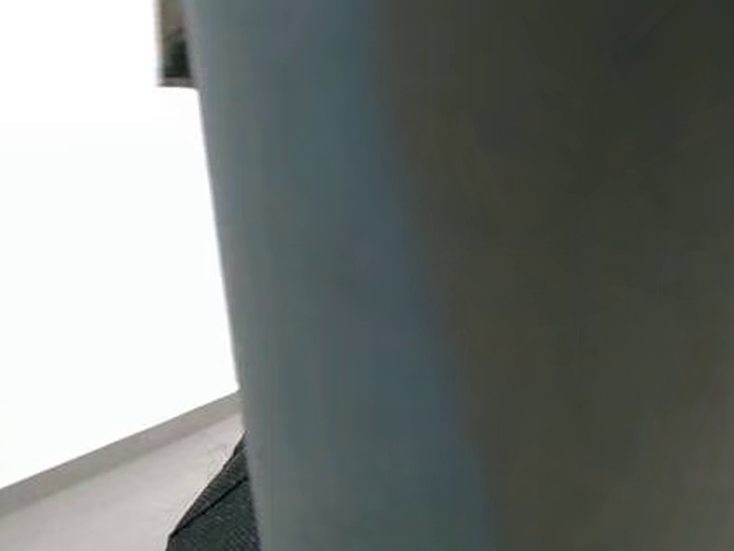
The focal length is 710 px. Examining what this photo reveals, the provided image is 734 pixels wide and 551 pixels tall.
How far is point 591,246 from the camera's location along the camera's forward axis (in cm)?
4.3

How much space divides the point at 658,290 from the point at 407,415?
1.8 centimetres

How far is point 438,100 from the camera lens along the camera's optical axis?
0.04m

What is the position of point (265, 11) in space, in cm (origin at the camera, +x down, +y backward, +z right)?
(-1.6, -4.5, -0.6)

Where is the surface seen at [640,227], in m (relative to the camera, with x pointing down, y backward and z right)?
(-0.003, -0.043, 0.017)

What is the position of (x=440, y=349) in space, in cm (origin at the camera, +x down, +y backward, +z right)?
(0.5, -4.5, 0.5)

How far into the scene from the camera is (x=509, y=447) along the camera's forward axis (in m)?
0.04

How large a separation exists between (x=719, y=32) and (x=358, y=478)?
0.04 meters

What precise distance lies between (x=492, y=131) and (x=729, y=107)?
0.01 m

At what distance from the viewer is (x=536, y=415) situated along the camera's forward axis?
0.146 ft

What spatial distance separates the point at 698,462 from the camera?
0.05 m

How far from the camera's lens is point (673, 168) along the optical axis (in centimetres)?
4.3

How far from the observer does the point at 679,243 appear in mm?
43

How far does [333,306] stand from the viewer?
4.8 cm

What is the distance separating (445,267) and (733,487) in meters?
0.03

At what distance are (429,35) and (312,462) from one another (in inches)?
1.22

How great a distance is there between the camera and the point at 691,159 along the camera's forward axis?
4.2 centimetres
